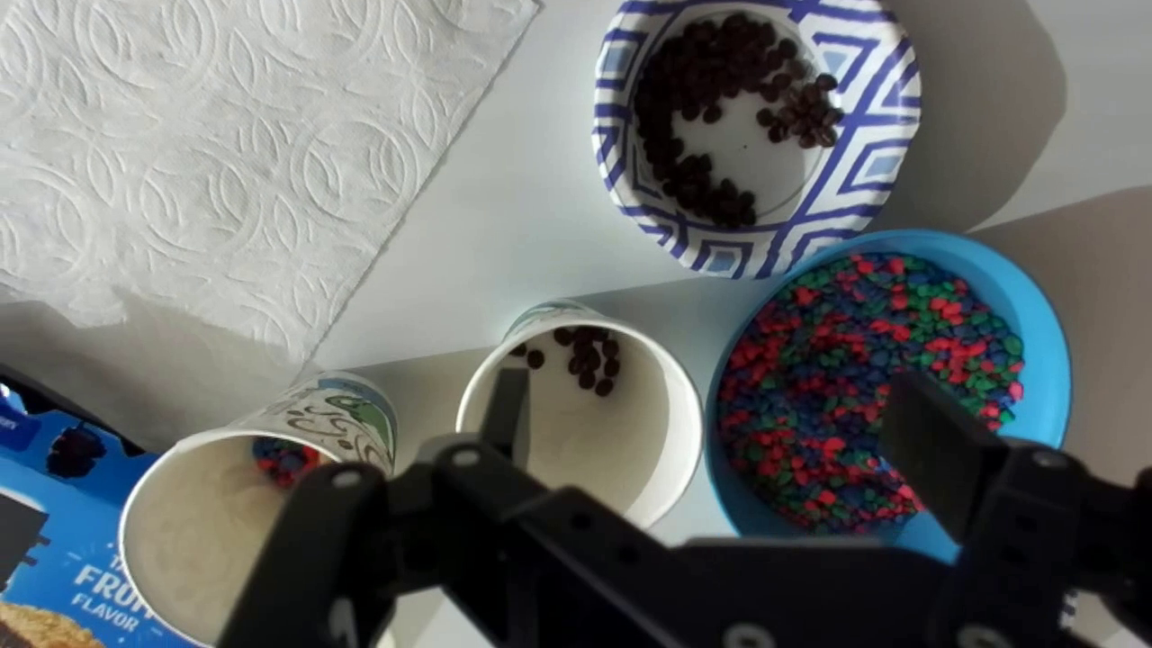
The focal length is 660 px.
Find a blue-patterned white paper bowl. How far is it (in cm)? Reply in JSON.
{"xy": [822, 187], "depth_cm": 33.1}
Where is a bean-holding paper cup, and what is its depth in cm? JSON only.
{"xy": [205, 500], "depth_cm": 26.9}
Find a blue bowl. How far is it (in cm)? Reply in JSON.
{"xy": [997, 280], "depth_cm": 30.3}
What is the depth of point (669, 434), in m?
0.265
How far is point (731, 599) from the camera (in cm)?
7.5
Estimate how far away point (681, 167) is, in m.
0.327
